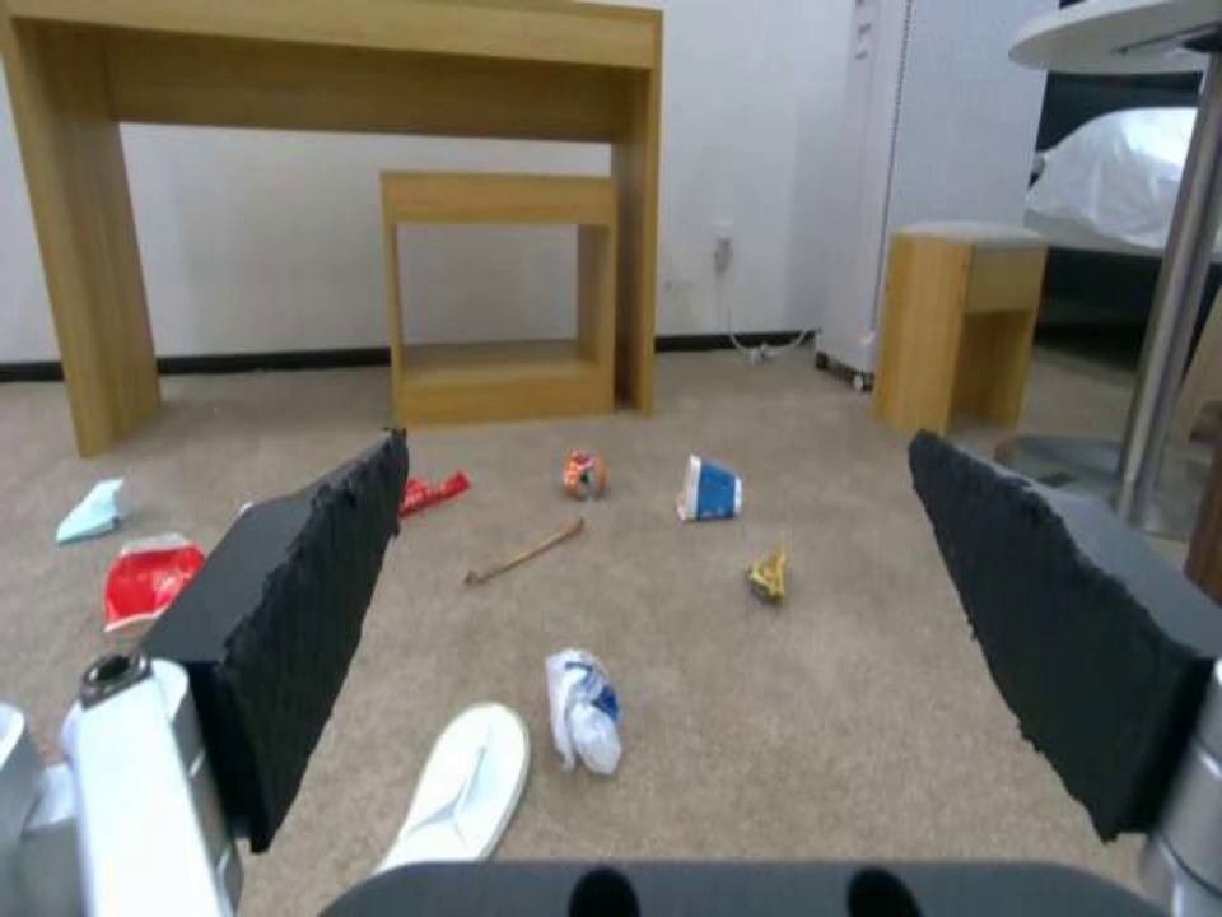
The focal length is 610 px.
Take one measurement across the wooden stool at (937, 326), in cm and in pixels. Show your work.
Real size ≈ 40.4 cm
Opposite edges: (883, 321), (1031, 337)
Size in the image = √((1031 − 883)² + (337 − 321)²) = 149 px
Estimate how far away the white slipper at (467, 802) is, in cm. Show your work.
Real size ≈ 10.0 cm
Opposite edges: (419, 780), (508, 821)
Size in the image = √((508 − 419)² + (821 − 780)²) = 98 px
Distance from the camera = focal length × real size / size in the image = 610 × 10.0 / 98 = 62.2 cm
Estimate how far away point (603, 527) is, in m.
1.152
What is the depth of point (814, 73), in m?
2.299
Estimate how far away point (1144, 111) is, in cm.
230.6
